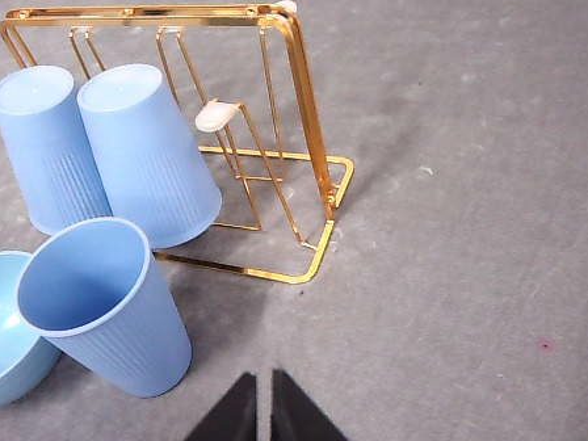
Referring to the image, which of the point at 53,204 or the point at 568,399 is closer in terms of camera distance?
the point at 568,399

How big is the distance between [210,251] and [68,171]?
0.121 m

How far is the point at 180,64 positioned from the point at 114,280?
1.104ft

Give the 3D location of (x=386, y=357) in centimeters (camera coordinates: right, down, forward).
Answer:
(5.8, 8.7, 37.2)

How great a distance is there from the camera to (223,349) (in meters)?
0.401

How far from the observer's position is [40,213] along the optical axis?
0.439 m

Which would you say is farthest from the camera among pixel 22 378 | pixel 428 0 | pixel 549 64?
pixel 428 0

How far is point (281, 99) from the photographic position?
57.0cm

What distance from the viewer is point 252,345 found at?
398 mm

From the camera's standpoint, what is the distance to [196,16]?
0.351 meters

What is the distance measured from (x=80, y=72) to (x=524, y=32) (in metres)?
0.469

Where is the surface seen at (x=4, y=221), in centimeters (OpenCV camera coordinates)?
(-27.0, 0.0, 54.1)

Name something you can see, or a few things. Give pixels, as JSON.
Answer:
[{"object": "gold wire cupboard", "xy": [284, 109]}, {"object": "ribbed light-blue cup", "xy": [104, 309]}]

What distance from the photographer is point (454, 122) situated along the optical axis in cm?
49.8

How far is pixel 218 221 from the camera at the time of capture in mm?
482

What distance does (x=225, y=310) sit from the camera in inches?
16.64

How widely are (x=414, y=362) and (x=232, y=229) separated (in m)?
0.182

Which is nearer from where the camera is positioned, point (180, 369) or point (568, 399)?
point (568, 399)
